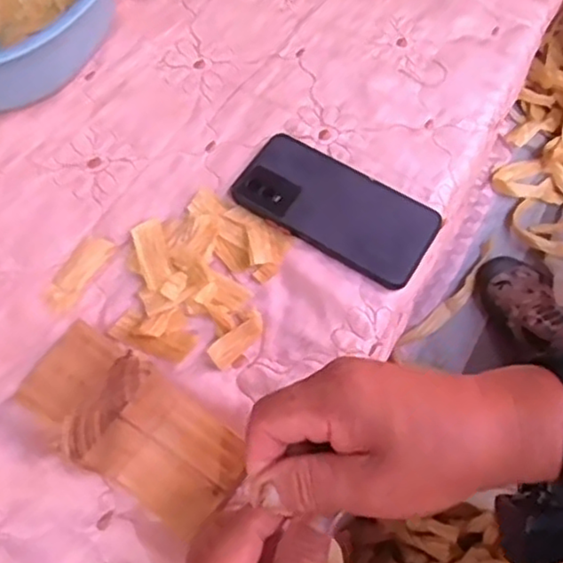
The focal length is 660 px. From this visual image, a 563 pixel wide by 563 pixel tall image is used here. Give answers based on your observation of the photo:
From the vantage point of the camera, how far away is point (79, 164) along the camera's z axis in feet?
1.903

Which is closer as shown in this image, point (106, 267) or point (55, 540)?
point (55, 540)

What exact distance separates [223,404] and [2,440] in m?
0.152

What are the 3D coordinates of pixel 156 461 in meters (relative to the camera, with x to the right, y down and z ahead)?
(-0.080, 0.116, 0.455)

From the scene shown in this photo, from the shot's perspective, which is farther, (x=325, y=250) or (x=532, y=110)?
(x=532, y=110)

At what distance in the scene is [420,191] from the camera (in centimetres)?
55.2

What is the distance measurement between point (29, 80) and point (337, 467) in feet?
1.357

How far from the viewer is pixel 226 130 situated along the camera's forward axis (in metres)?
0.586

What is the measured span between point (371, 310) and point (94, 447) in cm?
22.1

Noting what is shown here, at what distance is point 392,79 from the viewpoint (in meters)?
0.600

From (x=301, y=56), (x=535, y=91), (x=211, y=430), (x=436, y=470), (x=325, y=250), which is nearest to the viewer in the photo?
(x=436, y=470)

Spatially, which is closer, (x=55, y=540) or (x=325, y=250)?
(x=55, y=540)

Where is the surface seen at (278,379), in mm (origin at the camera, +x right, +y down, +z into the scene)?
(-1, 70, 494)

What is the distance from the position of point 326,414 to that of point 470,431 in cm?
6.5

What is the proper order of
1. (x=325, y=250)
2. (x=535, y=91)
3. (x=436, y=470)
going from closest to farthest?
(x=436, y=470)
(x=325, y=250)
(x=535, y=91)

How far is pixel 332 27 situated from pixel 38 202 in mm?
318

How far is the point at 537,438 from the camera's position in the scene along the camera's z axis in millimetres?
305

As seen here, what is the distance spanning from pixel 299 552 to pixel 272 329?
20.9 centimetres

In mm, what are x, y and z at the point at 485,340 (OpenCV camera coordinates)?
(264, 76, 851)

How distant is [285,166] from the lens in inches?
21.96

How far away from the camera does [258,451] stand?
1.092 feet

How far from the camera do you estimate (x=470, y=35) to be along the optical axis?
2.049 ft

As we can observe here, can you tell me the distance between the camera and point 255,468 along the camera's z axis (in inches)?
13.07
